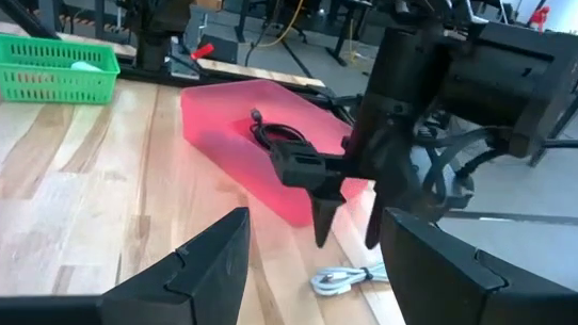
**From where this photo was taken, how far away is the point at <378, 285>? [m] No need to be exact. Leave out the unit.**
0.36

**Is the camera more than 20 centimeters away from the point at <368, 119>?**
yep

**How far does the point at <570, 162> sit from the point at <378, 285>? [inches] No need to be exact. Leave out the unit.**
168

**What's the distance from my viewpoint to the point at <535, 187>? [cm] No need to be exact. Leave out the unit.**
283

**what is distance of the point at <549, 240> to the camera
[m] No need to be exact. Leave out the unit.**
2.19

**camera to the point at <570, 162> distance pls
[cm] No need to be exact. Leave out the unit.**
355

